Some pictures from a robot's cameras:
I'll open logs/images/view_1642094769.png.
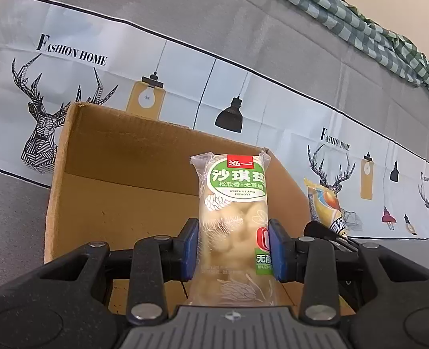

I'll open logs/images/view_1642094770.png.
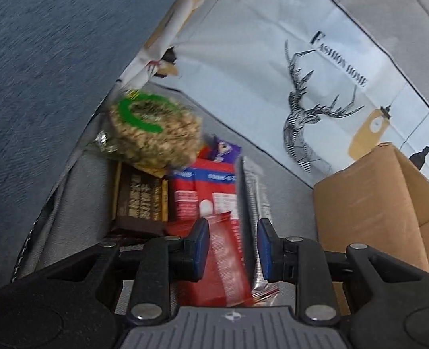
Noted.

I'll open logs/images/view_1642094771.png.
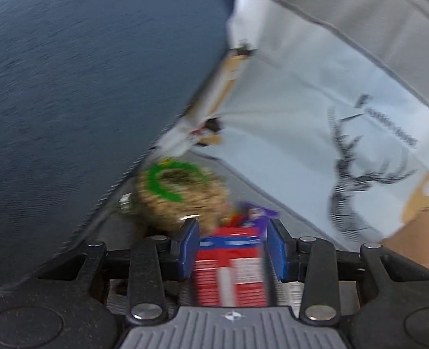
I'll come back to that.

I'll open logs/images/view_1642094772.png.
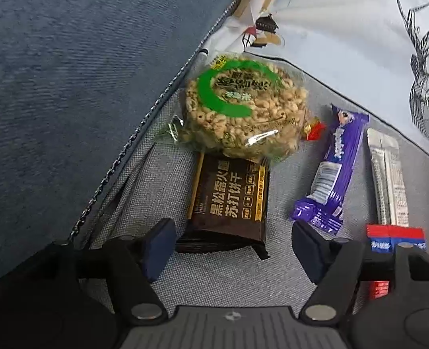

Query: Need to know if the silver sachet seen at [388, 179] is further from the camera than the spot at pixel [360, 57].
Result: No
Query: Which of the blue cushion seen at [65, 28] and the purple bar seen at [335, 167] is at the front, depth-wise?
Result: blue cushion
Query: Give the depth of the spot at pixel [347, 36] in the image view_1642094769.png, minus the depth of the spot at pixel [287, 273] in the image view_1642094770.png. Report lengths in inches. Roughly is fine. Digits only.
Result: 20
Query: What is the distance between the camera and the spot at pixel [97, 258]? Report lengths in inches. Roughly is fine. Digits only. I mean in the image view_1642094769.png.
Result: 3
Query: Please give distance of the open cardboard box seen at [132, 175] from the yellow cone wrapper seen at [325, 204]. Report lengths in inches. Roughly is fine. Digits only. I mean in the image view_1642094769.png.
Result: 10
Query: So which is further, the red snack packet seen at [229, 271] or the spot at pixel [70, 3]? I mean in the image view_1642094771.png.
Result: red snack packet seen at [229, 271]
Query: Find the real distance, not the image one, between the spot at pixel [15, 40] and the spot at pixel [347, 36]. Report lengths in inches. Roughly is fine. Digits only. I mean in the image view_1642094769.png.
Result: 28
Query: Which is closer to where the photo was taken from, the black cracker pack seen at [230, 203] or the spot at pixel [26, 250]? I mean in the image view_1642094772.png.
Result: spot at pixel [26, 250]
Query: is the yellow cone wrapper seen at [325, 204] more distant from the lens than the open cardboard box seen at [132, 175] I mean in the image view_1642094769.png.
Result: No
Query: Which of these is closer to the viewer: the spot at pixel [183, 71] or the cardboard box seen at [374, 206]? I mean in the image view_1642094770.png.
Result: cardboard box seen at [374, 206]
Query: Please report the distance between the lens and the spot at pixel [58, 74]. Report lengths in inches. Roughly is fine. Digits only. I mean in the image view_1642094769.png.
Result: 16
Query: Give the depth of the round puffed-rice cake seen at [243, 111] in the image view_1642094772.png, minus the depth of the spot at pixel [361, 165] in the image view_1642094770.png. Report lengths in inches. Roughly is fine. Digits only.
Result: -7
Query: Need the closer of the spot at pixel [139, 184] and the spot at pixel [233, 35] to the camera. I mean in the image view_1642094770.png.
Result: spot at pixel [139, 184]
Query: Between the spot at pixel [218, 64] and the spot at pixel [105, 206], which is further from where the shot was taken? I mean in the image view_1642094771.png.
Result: spot at pixel [218, 64]
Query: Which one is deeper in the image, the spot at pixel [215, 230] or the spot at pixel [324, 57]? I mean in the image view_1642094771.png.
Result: spot at pixel [324, 57]
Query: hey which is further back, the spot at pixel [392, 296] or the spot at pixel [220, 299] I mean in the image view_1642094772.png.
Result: spot at pixel [220, 299]
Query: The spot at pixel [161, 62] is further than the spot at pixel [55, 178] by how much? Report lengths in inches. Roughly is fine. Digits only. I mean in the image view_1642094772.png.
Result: 2
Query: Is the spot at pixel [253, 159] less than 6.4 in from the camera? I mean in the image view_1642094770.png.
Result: No
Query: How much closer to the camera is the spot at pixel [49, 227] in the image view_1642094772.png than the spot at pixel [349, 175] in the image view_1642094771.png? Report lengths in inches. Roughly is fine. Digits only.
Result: 13
